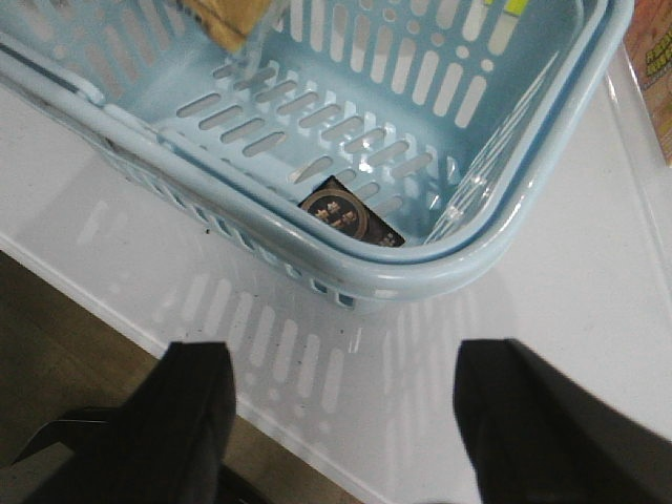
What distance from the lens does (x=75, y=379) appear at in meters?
1.043

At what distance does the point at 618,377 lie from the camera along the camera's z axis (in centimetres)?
36.2

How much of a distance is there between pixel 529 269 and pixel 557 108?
19.3 centimetres

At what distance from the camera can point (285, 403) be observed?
1.143 ft

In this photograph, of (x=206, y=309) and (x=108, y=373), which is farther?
(x=108, y=373)

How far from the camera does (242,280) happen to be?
0.379m

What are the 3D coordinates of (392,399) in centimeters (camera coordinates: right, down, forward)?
(4.0, 10.8, 35.2)

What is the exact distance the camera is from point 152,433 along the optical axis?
0.083 meters

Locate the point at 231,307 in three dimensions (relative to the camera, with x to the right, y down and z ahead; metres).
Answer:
(-0.073, 0.048, 0.371)

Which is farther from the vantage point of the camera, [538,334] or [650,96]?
[650,96]

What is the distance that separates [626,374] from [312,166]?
271mm

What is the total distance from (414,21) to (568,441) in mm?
325

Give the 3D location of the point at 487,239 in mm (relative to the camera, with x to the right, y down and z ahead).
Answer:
(58, 0, 194)

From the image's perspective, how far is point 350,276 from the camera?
0.191 m

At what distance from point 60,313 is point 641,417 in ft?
3.513

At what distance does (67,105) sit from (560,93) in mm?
206

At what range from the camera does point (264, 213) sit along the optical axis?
196 mm

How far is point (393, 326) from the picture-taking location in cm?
37.1

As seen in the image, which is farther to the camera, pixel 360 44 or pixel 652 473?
pixel 360 44

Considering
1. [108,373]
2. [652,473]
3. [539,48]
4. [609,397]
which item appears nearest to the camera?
[652,473]

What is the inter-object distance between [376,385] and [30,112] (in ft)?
1.146

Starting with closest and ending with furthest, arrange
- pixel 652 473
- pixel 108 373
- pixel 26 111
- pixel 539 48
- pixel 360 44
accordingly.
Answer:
1. pixel 652 473
2. pixel 539 48
3. pixel 360 44
4. pixel 26 111
5. pixel 108 373

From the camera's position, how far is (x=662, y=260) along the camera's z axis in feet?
1.301
